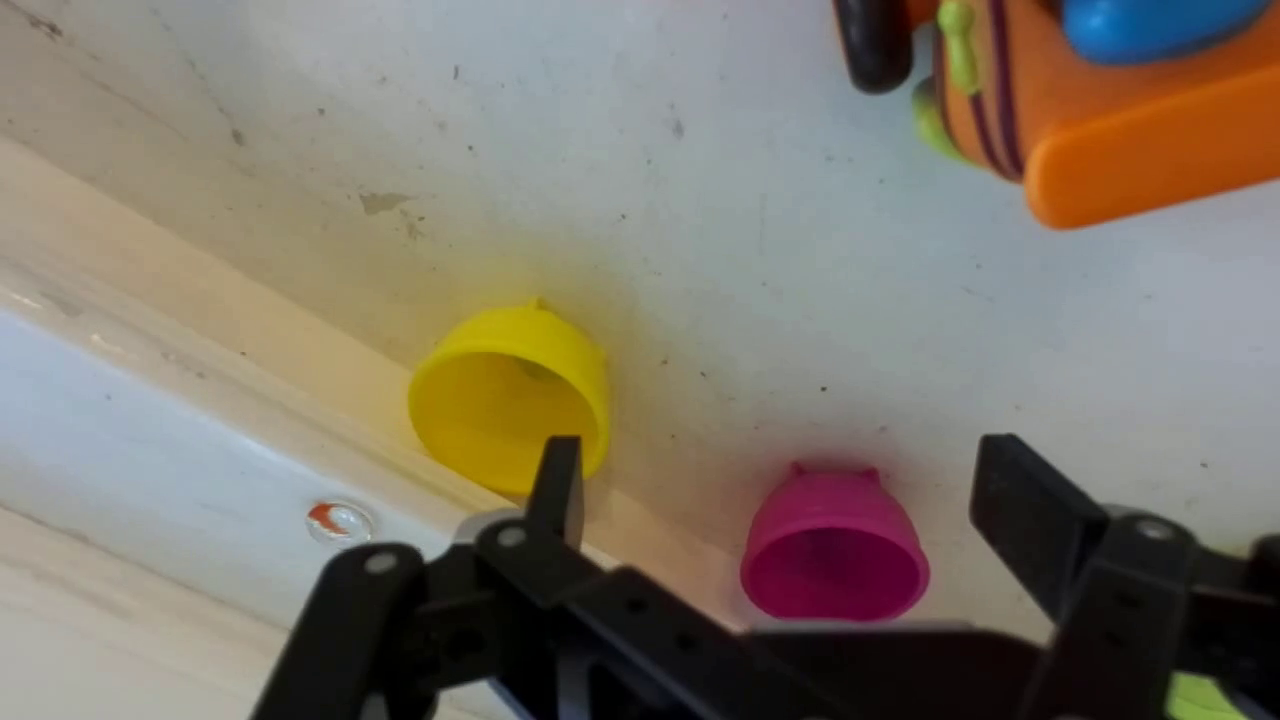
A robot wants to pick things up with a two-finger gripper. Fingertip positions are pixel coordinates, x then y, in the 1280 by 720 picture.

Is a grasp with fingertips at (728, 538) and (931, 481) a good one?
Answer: Yes

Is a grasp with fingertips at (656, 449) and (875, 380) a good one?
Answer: No

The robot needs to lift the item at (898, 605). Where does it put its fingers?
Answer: [[709, 514], [954, 505]]

